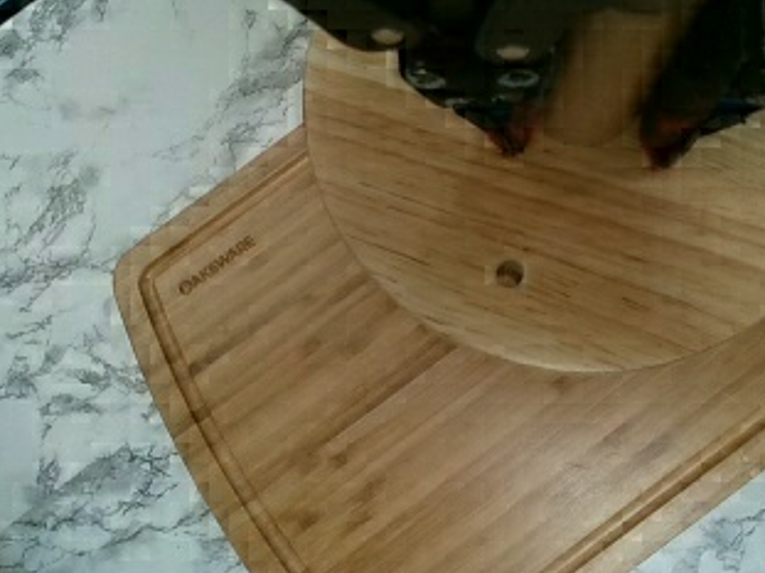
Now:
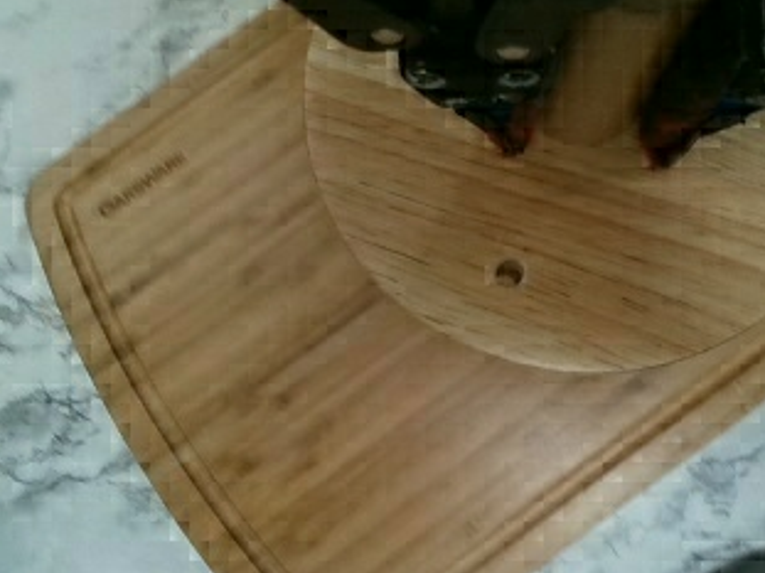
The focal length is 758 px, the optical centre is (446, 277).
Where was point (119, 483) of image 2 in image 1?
[195, 533]
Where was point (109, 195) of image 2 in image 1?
[188, 273]
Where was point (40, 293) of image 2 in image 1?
[125, 360]
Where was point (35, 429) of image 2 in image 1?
[120, 483]
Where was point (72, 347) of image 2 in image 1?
[154, 409]
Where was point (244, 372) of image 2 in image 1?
[306, 435]
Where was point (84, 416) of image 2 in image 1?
[164, 472]
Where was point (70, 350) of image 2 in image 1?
[152, 411]
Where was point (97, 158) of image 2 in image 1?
[177, 237]
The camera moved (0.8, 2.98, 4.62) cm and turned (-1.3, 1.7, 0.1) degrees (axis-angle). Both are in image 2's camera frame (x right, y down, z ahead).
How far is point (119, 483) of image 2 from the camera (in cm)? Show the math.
Same point in image 1: (195, 533)
Lens distortion: small
Without the rotation = (195, 533) rotated by (1.3, -1.7, -0.1) degrees = (172, 517)
Shift in x = 172 − 119 = 53 px
Pixels from centre = 172 − 446 = -274 px
Depth = (focal length × move right − pixels from centre × move ahead) ÷ shift = (758 × 0.8 − (-274) × 4.62) ÷ 53 = (606.4 − (-1265.88)) ÷ 53 = 1872.28 ÷ 53 = 35.3 cm
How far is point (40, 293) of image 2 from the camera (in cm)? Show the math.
Same point in image 1: (125, 360)
Lens distortion: small
Without the rotation = (125, 360) rotated by (1.3, -1.7, -0.1) degrees = (99, 344)
Shift in x = 99 − 40 = 59 px
Pixels from centre = 99 − 446 = -347 px
Depth = (focal length × move right − pixels from centre × move ahead) ÷ shift = (758 × 0.8 − (-347) × 4.62) ÷ 59 = (606.4 − (-1603.14)) ÷ 59 = 2209.54 ÷ 59 = 37.4 cm
